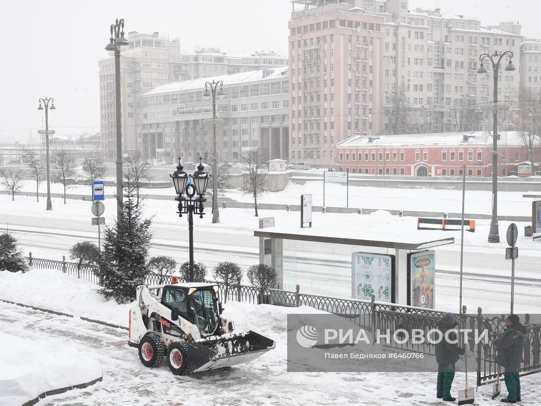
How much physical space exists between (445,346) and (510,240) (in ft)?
18.3

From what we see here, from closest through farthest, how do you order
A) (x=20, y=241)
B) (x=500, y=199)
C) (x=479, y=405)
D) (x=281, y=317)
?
(x=479, y=405), (x=281, y=317), (x=20, y=241), (x=500, y=199)

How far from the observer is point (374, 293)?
15.5m

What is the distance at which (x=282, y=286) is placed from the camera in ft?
58.8

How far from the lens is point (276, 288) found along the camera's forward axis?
1786 cm

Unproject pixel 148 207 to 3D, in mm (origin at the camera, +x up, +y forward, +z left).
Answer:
(-400, 54408, 11027)

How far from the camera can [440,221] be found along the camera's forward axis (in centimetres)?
3197

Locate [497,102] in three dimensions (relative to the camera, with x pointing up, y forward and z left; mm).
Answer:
(4999, 29592, -11370)

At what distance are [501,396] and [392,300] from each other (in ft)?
16.0

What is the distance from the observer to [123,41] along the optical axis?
779 inches

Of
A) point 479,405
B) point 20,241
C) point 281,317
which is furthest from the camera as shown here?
point 20,241

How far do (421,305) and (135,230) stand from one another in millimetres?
8338

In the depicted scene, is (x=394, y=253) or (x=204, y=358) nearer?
(x=204, y=358)

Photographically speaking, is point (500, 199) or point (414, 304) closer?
point (414, 304)

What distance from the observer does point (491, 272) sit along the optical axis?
23662 millimetres

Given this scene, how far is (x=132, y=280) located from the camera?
17143 millimetres

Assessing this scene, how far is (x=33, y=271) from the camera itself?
67.2 feet

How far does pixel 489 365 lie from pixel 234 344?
4.70m

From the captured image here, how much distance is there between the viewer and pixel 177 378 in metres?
11.6

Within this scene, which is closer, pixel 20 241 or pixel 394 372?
pixel 394 372

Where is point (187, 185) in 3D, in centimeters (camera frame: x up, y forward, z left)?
(49, 1631, 224)

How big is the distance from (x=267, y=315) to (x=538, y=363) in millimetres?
6361

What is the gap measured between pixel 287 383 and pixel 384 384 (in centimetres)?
178
